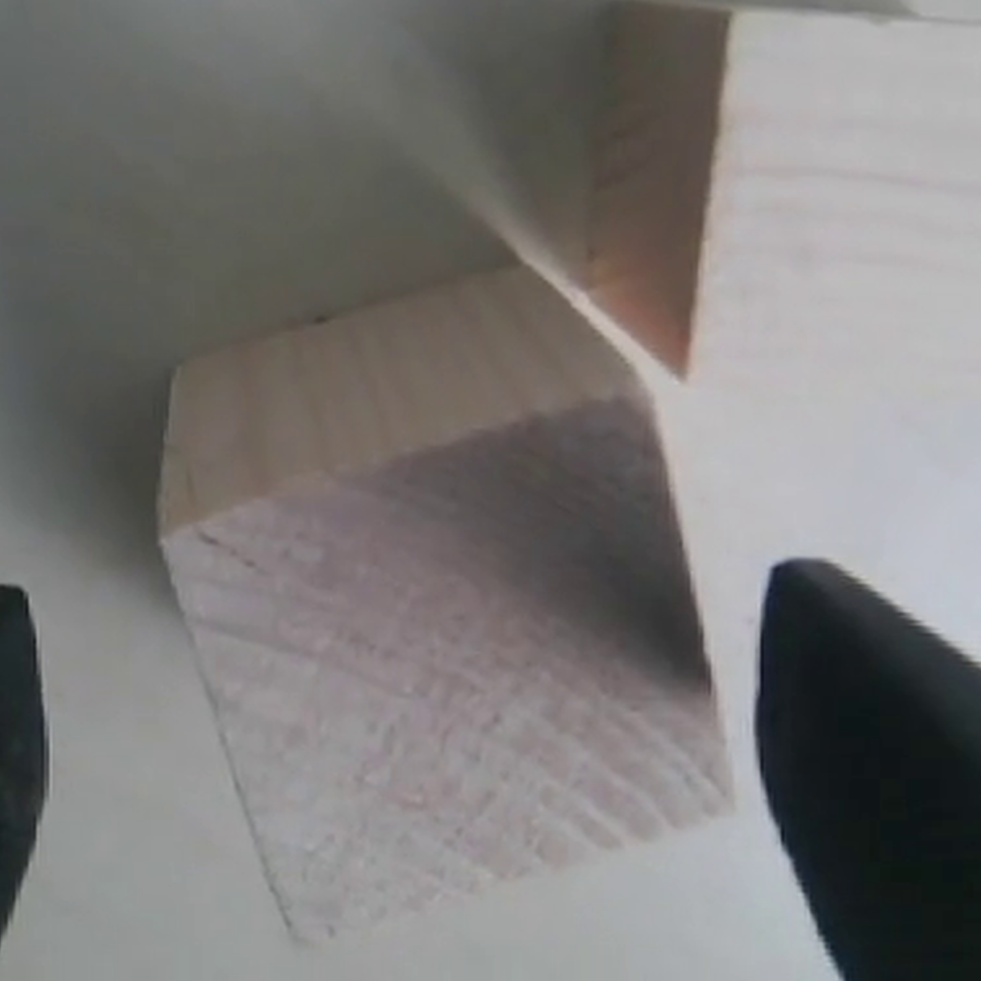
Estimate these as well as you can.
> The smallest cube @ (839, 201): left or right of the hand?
right
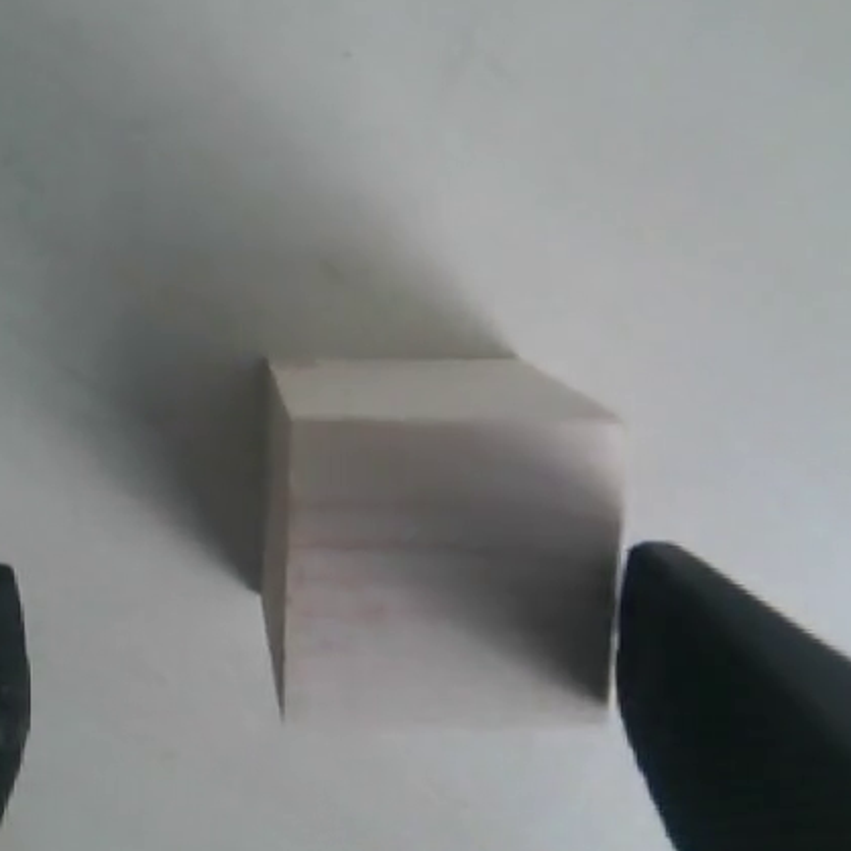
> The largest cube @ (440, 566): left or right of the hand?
right
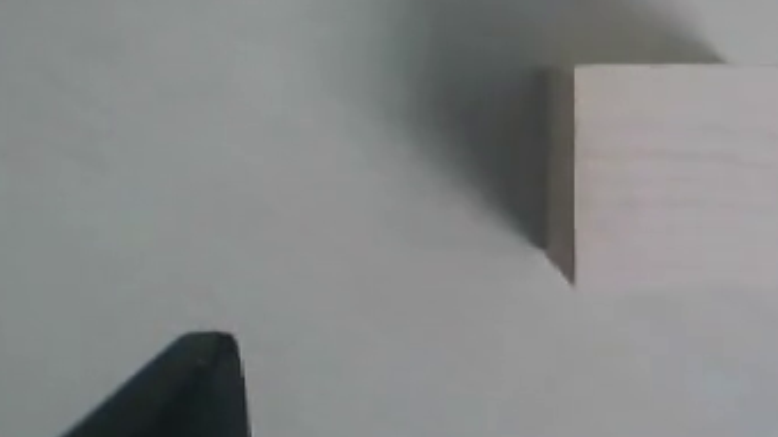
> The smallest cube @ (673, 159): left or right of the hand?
right
